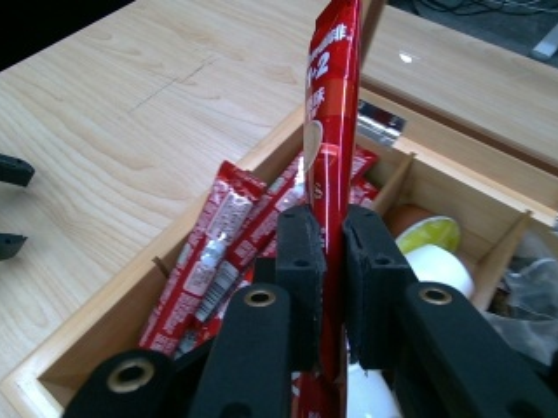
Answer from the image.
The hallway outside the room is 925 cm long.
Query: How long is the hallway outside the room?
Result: The hallway outside the room is 925 cm long.
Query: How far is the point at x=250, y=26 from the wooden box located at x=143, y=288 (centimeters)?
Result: approx. 34.5 cm
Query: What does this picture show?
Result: A black gripper holds a red stick-shaped packet above a divided wooden box containing more red packets and some small cups or capsules, on a light wood-grain surface.
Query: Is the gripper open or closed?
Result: The gripper is closed on the item it is holding.
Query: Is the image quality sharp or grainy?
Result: Grainy
